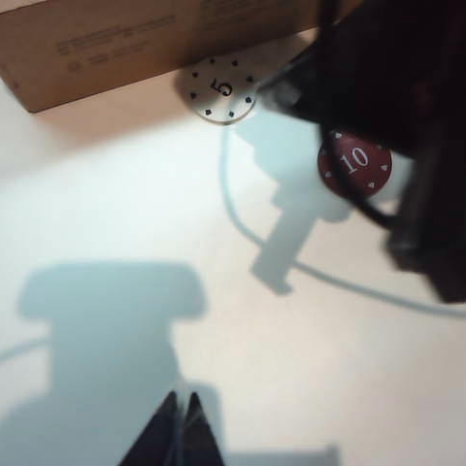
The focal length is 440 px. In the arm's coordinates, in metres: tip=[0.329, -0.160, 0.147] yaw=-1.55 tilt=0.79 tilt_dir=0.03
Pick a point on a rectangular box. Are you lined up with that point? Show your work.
Rectangular box: at (118, 39)
Where the gripper would land if it went straight down: (203, 385)
Offset right in the picture ≈ -0.044 m
Offset up in the picture ≈ 0.156 m
Picture right, in the arm's axes = (cos(yaw), sin(yaw)) = (cos(-1.55), sin(-1.55)) = (0.021, -1.000)
Picture up, in the arm's axes = (-sin(yaw), cos(yaw)) = (1.000, 0.021)
Move = offset right * picture right + offset up * picture up = -0.044 * (0.021, -1.000) + 0.156 * (1.000, 0.021) = (0.155, 0.047) m
New position = tip + move = (0.329, -0.160) + (0.155, 0.047) = (0.484, -0.113) m
Length of the move = sqrt(0.155^2 + 0.047^2) = 0.162 m
Lined up (within 0.02 m)? 0.162 >= 0.02, so no
